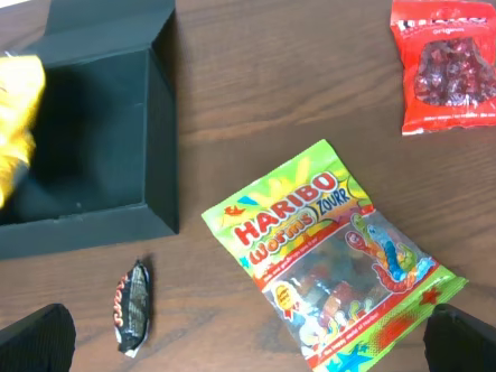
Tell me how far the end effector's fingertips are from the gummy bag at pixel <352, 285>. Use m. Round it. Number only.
0.22
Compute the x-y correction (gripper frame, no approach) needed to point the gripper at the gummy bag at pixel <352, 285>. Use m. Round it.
right 0.08, down 0.11
